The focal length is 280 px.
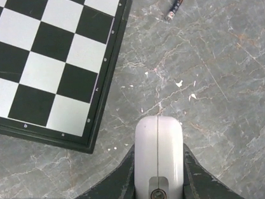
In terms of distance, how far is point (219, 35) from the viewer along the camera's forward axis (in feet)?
1.286

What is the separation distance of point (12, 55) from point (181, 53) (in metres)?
0.201

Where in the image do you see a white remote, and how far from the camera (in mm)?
(159, 145), 89 mm

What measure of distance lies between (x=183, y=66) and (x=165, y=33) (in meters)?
0.049

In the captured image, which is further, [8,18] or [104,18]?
[104,18]

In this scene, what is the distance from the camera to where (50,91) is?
290mm

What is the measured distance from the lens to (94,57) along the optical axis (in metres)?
0.311

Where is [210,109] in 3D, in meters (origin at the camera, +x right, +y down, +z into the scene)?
(0.106, 0.013, 0.363)

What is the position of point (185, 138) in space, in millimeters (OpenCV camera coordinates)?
(68, 49, 343)

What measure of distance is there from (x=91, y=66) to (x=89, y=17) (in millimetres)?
57

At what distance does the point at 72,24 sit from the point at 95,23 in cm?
2.6

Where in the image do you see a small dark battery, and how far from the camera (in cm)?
(174, 7), 37.0 cm

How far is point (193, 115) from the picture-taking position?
0.354 meters

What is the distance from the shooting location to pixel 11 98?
27.9 cm

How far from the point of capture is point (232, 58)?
0.391 metres

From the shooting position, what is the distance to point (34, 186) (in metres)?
0.286

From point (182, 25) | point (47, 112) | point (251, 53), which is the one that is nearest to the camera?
point (47, 112)

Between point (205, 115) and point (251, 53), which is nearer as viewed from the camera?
point (205, 115)

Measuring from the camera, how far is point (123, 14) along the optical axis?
1.086ft
